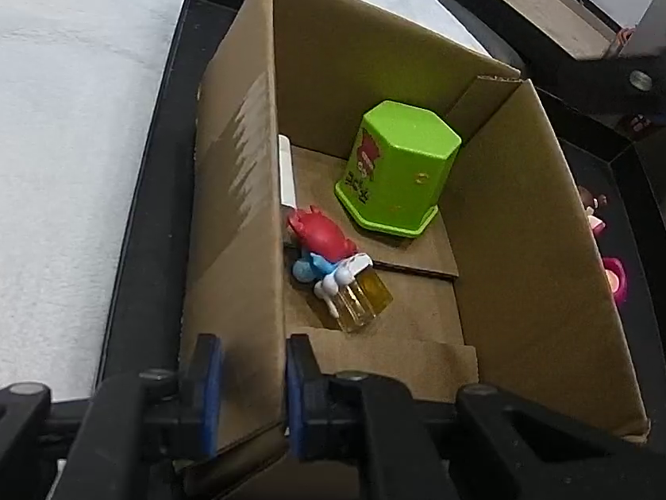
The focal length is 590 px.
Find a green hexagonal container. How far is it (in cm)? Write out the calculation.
Pixel: (390, 184)
Endpoints: (374, 230), (418, 108)
Span in pixels = √((418 − 374)² + (230 − 108)²) = 130 px
Physical span ≈ 6.8 cm
Depth = focal length × physical span / span in pixels = 590 × 6.8 / 130 = 30.9 cm
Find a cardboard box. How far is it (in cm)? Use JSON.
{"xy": [500, 296], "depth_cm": 27.9}
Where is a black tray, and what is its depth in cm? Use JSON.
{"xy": [143, 324], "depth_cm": 23.9}
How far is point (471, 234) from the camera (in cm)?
31.2
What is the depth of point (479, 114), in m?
0.31
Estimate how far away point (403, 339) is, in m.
0.28
